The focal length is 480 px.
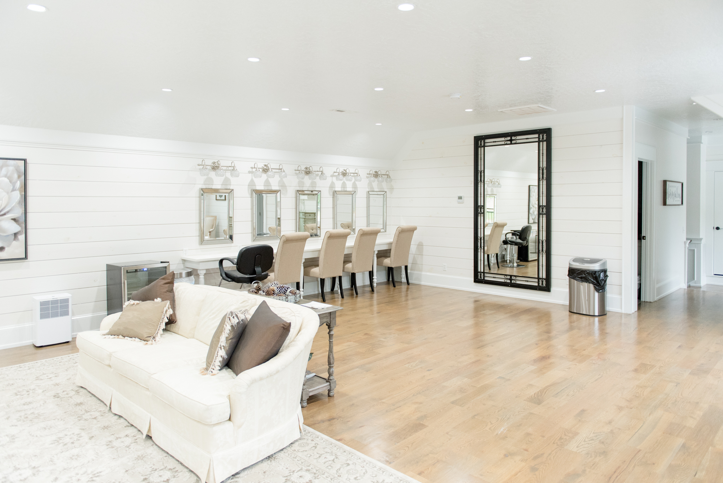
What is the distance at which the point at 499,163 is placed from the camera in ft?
23.4

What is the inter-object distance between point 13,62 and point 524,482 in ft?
15.6

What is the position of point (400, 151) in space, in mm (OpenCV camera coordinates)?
(680, -1589, 8445)

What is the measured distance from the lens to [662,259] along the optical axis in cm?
700

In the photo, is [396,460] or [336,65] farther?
[336,65]

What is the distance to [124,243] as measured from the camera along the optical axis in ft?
18.0

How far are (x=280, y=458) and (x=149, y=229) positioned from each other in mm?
3928

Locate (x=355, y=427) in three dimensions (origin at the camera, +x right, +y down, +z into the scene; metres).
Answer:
(-0.04, 1.15, 2.97)

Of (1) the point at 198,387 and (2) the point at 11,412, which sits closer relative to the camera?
(1) the point at 198,387

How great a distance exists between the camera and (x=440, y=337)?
497 cm

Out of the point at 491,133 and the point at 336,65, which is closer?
the point at 336,65

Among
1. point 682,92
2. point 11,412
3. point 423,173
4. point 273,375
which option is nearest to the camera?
point 273,375

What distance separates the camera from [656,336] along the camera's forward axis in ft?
16.4

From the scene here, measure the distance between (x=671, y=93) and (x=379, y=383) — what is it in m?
4.39

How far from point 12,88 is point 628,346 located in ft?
20.2

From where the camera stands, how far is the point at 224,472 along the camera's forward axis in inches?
93.5

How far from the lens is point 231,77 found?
4.42 meters

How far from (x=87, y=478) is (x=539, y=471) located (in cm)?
230

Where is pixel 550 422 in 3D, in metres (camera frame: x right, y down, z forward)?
(1.20, 1.14, 3.04)

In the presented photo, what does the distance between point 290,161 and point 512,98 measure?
10.7 feet

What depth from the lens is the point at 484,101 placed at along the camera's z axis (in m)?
5.61

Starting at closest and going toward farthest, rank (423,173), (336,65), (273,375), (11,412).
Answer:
(273,375)
(11,412)
(336,65)
(423,173)

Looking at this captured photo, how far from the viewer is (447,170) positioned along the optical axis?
7770 mm
